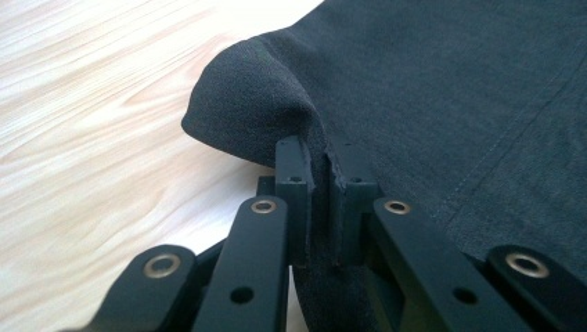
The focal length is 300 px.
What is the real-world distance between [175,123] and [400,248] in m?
0.14

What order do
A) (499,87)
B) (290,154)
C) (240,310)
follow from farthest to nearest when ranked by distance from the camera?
(499,87), (290,154), (240,310)

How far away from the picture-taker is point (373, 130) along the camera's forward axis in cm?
13.0

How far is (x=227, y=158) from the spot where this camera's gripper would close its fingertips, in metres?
0.06

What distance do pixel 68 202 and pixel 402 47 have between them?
0.19 meters

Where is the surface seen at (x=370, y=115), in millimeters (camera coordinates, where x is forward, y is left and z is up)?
(136, -35, 23)

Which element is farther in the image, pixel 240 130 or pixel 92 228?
pixel 92 228

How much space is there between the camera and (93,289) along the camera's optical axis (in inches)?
5.33

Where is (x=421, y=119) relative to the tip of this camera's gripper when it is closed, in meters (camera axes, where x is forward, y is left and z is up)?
(0.020, -0.047, 0.027)

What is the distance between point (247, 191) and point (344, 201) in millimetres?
68

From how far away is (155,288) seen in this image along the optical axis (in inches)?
2.09

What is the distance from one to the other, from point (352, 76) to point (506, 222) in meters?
0.09

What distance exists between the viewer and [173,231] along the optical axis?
0.459 feet

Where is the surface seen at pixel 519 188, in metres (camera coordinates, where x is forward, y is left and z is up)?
(0.107, -0.082, -0.008)

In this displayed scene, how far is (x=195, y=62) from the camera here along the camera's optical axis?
17.4 cm

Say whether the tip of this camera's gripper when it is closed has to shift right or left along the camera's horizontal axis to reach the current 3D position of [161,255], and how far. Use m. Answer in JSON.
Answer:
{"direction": "left", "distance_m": 0.037}

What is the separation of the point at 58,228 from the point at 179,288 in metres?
0.14

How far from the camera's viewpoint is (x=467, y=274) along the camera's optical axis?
0.176 feet

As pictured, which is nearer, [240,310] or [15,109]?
[240,310]

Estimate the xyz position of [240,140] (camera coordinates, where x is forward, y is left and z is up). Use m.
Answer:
(0.108, 0.019, 0.009)

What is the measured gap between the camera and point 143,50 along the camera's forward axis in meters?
0.18

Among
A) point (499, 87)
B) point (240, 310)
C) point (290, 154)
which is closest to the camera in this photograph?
point (240, 310)

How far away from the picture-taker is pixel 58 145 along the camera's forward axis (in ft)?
0.55

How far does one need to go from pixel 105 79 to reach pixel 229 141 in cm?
12.2

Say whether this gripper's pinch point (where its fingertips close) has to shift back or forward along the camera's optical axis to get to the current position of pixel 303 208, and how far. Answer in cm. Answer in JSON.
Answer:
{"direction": "back", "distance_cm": 2.8}

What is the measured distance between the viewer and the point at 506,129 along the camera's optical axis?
0.12 meters
